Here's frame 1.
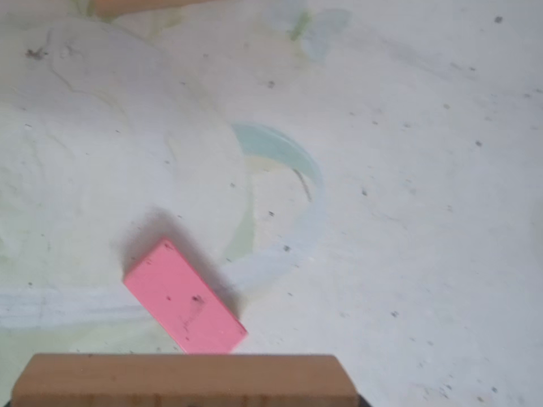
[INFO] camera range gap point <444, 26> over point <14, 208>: 0.07 meters
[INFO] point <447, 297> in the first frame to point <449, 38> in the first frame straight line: 0.13 meters
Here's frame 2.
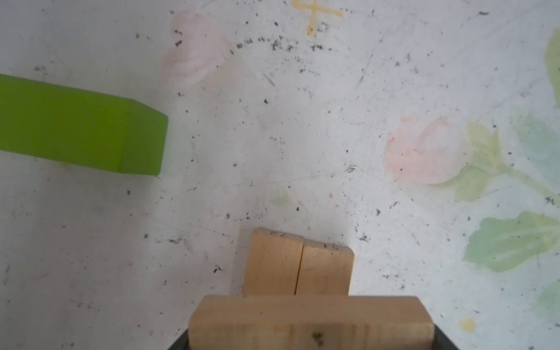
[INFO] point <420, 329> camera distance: 0.08 meters
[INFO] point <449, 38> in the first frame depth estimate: 0.23 meters
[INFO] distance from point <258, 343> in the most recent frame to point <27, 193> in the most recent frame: 0.15 meters
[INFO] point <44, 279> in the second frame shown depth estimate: 0.15 meters
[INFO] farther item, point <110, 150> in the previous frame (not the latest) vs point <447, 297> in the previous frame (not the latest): point <447, 297> in the previous frame (not the latest)
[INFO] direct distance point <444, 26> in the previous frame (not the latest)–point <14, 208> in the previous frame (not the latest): 0.24 meters
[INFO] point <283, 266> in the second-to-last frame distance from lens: 0.21 meters
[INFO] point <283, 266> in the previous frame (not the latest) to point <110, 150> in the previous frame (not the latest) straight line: 0.11 meters
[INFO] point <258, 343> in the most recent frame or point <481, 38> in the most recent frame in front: point <258, 343> in the most recent frame
